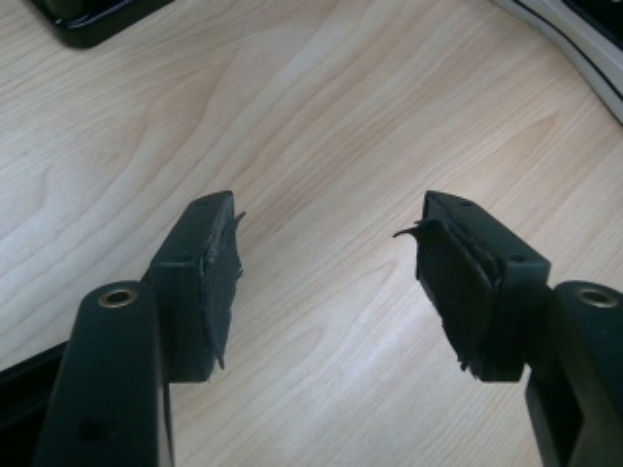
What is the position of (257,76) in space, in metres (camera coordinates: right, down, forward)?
(-0.028, -0.081, 0.216)

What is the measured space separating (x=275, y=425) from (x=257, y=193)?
0.340 feet

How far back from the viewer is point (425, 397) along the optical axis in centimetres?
19.7

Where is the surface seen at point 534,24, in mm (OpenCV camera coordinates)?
(141, -133, 271)

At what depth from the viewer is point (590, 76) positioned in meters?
0.269

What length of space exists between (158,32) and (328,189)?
11.7 cm

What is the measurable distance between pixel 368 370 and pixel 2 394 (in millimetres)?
154

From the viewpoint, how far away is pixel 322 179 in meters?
0.211

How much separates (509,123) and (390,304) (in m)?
0.132

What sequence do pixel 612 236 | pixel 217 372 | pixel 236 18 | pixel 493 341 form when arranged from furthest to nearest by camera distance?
pixel 612 236
pixel 236 18
pixel 217 372
pixel 493 341

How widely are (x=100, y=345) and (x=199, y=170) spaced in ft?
0.472

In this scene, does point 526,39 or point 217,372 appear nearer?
point 217,372

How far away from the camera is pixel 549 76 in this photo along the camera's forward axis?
0.265m

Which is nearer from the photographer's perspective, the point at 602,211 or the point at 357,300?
the point at 357,300

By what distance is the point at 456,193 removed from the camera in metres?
0.228

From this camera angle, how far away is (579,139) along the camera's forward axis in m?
0.259

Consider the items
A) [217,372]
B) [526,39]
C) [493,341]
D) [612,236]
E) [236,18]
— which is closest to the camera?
[493,341]

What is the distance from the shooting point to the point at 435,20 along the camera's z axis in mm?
254

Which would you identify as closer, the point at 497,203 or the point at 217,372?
the point at 217,372

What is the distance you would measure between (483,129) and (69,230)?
220mm

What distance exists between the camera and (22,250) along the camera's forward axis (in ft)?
0.558

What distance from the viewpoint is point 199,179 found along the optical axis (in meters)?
0.196

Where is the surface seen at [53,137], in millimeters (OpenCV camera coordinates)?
(-116, -43, 184)
